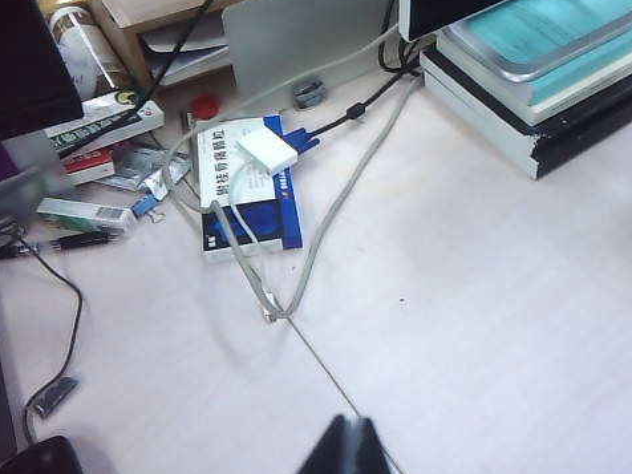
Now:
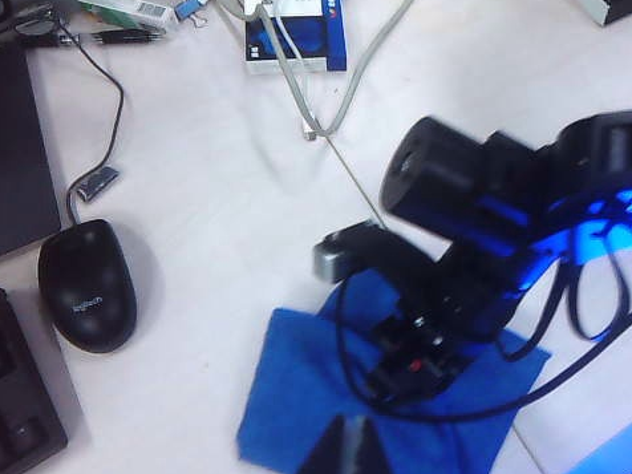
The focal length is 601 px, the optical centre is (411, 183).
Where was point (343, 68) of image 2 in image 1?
[298, 246]
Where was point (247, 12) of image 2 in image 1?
[203, 204]
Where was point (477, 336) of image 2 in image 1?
moved
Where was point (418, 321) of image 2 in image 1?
moved
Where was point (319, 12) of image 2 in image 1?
[272, 196]
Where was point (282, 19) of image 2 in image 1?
[237, 206]
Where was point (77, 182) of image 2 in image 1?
[34, 397]
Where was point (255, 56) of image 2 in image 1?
[212, 245]
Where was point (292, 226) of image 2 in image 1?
[257, 417]
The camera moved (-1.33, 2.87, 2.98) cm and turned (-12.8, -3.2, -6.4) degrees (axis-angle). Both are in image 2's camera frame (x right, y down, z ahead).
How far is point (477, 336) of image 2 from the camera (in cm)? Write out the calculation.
Match in image 1: it moved, so can't triangulate
Depth ~ 38.2 cm
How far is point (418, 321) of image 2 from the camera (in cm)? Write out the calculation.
Match in image 1: it moved, so can't triangulate
Depth ~ 38.5 cm
